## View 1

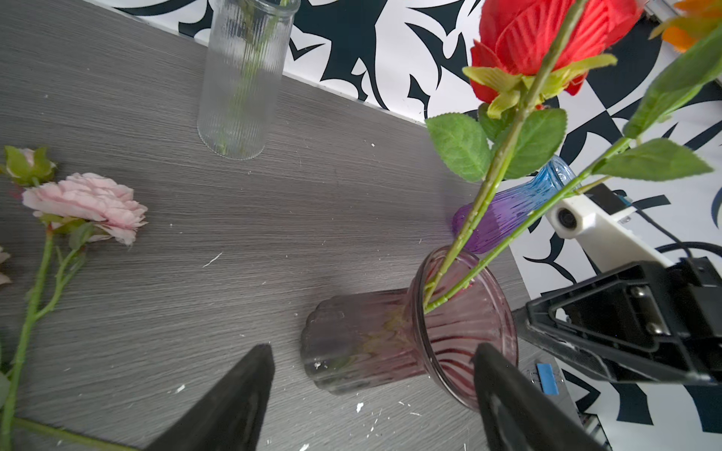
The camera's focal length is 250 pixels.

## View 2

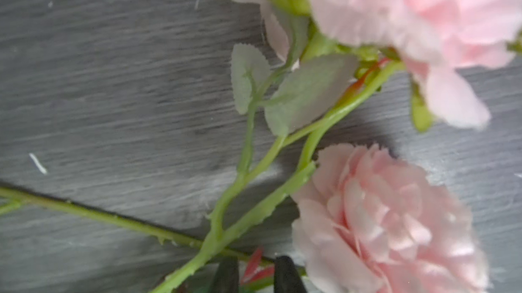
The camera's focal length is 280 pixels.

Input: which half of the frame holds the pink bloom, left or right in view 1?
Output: left
